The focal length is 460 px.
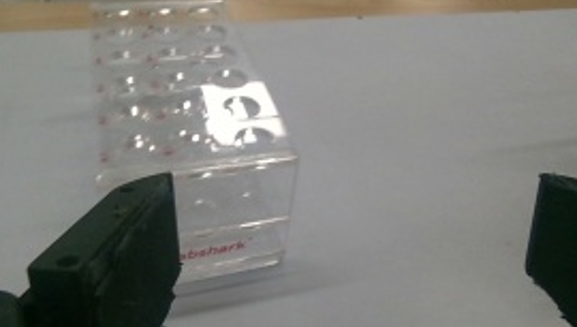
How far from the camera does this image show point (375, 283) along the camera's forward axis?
23.2cm

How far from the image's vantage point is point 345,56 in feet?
1.324

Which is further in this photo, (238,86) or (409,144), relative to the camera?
(409,144)

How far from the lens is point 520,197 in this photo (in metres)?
0.293

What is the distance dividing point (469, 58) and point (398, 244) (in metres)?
0.248

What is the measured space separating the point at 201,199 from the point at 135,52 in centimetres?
9.7

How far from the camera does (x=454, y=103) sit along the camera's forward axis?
1.205 feet

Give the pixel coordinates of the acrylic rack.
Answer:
[197,139]

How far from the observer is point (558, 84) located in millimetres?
410

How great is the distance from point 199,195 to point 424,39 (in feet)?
1.092

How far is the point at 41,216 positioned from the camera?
24.3 cm

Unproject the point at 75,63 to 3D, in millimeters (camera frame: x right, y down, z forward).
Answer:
(-158, -74, 354)

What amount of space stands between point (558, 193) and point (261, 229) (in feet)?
0.467

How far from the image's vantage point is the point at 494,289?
9.33 inches

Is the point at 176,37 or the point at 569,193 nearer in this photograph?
the point at 569,193

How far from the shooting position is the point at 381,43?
0.429 metres

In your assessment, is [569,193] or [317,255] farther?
[317,255]

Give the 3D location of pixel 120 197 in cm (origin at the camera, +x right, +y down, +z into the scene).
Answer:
(-3.1, 0.6, 8.7)
